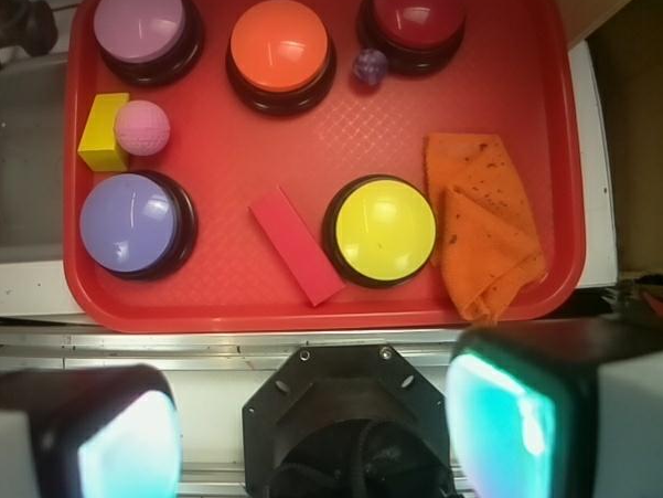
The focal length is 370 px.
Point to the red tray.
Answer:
(201, 313)

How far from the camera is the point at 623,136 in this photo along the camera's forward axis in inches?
12.22

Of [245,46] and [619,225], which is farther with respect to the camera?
[619,225]

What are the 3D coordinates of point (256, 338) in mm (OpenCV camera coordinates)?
(-58, 69, 278)

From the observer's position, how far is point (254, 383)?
279mm

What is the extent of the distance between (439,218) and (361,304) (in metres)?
0.091

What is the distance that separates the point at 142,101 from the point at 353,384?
277 mm

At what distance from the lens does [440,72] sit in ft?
1.005

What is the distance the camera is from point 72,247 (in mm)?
265

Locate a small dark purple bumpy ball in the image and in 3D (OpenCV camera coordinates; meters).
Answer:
(371,64), at (0.031, -0.141, 0.277)

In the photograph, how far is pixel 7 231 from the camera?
0.902ft

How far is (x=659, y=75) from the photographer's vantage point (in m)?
0.271

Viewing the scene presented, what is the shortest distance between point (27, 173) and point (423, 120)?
13.15 inches

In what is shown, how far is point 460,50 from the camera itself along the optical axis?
30.9 centimetres

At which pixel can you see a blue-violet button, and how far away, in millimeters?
(130, 220), 248 millimeters

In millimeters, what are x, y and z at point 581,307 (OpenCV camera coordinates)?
(218, 50, 311)

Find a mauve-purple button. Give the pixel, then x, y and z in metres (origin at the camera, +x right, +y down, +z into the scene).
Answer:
(141, 25), at (-0.142, -0.168, 0.257)

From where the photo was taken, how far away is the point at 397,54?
0.284m

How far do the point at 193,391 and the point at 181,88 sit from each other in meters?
0.244
